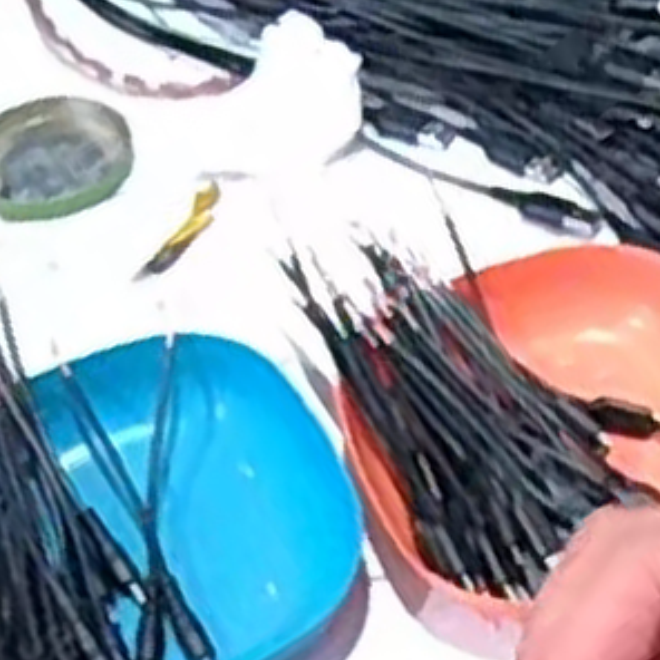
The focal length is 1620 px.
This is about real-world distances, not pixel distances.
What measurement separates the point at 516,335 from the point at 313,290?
0.075 m

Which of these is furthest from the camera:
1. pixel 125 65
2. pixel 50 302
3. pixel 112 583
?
pixel 125 65

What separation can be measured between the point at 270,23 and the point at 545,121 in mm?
129

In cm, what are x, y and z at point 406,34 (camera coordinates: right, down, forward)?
(3.3, -12.7, 69.6)

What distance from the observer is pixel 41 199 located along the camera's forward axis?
0.676m

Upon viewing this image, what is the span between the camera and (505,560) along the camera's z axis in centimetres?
50.1

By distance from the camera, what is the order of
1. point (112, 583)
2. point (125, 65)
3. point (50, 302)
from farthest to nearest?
point (125, 65)
point (50, 302)
point (112, 583)

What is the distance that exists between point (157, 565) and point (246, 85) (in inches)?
9.39

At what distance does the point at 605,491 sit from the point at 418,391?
7.1 centimetres

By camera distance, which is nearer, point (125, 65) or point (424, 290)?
point (424, 290)

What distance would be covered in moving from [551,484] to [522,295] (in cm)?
10.0

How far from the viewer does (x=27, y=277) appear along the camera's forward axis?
2.140 feet

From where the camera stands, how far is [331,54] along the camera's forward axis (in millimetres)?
680

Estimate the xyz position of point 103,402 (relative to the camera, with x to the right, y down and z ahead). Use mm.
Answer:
(-78, 25, 573)

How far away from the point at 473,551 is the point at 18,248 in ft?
0.821

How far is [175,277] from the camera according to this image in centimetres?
63.9

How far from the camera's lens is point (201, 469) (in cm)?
55.9

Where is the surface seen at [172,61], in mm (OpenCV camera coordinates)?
(-68, -117, 716)

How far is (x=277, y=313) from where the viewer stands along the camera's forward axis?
2.003 feet

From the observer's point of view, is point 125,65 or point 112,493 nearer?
point 112,493

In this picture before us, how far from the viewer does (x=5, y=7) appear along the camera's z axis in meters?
0.759

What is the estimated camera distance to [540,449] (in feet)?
1.743
